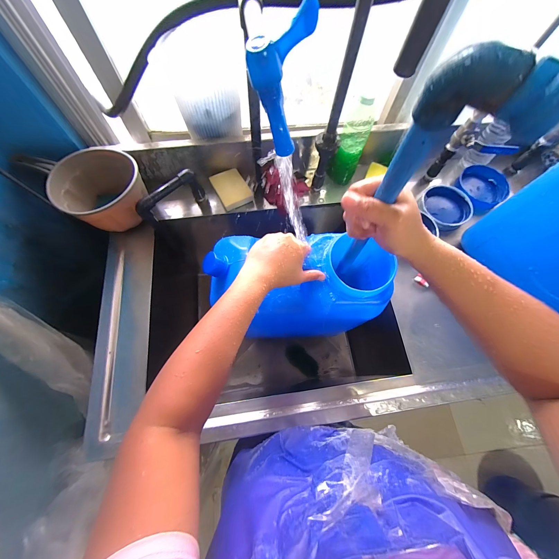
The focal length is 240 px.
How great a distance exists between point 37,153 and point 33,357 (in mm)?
420

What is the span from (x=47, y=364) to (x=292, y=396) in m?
0.568

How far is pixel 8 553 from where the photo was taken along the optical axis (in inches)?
17.70

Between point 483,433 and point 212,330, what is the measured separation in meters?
1.434

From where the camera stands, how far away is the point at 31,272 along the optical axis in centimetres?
53.2

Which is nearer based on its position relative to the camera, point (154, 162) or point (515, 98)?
point (515, 98)

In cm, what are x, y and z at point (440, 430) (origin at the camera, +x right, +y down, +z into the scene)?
(96.2, 90.6, 146.4)

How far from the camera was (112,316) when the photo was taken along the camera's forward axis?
1.674ft

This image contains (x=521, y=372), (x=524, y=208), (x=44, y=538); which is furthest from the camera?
(x=44, y=538)

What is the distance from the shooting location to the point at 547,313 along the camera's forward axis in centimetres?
24.3

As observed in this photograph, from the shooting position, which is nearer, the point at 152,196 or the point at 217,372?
the point at 217,372

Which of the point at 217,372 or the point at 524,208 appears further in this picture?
the point at 524,208

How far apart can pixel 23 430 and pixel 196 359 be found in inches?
19.93

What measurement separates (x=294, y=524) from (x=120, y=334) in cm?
47.2

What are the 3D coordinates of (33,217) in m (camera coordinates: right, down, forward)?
(-0.546, -0.138, 0.542)

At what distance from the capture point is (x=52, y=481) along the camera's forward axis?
0.537 metres

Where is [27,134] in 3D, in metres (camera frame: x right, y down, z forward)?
(-0.505, -0.290, 0.489)

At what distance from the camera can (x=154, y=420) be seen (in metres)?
0.241

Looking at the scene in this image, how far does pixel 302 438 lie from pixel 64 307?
0.623m

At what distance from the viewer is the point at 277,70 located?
0.211m

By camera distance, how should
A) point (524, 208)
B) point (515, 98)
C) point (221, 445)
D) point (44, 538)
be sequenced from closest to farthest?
point (515, 98), point (524, 208), point (44, 538), point (221, 445)

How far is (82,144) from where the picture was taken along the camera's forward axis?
545 millimetres

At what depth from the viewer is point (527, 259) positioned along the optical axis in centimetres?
44.1
